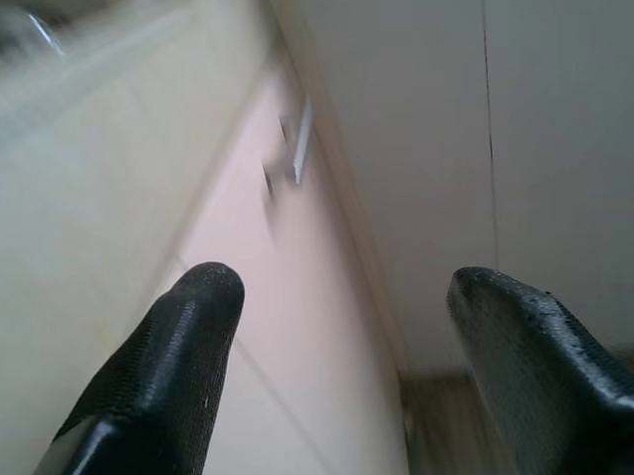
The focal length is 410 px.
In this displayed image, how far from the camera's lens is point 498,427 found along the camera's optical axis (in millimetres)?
77

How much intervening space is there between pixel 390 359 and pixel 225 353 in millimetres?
813

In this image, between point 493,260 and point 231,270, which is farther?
point 493,260

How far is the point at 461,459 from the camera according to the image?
0.770 meters

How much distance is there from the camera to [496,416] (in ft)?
0.253

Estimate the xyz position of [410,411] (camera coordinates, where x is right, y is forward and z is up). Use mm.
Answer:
(192, 831, -361)

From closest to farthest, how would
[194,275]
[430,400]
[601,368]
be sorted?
[601,368] → [194,275] → [430,400]

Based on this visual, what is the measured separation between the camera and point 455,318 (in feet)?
0.326

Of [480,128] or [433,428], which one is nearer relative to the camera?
[480,128]

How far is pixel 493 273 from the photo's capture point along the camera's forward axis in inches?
3.47

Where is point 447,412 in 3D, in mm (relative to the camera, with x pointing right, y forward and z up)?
(266, 820, -359)

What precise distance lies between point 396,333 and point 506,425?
0.803m

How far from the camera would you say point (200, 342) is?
6.9 centimetres

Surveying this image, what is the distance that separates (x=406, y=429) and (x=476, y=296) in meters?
0.833

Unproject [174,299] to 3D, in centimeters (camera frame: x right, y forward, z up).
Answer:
(-2.7, 7.6, -1.2)

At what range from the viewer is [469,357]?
3.59 inches

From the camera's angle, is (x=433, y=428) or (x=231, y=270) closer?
(x=231, y=270)

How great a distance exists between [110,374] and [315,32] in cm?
50.1

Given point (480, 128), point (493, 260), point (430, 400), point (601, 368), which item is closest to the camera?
point (601, 368)

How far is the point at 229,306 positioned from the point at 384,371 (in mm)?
734

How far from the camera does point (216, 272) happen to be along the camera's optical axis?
91 millimetres

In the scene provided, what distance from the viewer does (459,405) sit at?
82.3 centimetres

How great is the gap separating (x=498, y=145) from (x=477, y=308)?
0.536 metres
